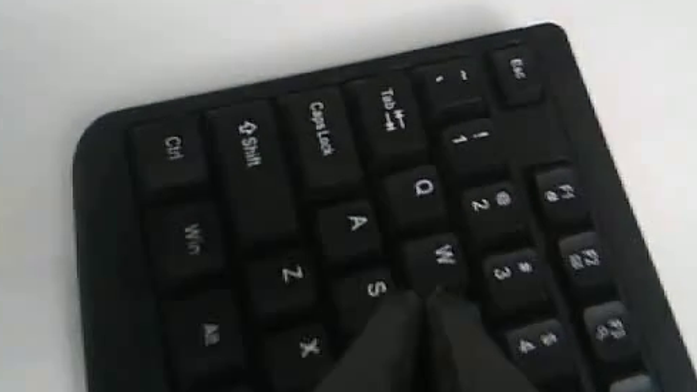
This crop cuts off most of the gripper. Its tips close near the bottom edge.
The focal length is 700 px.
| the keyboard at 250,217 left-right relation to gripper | left |
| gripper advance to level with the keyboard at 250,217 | 6.1 cm |
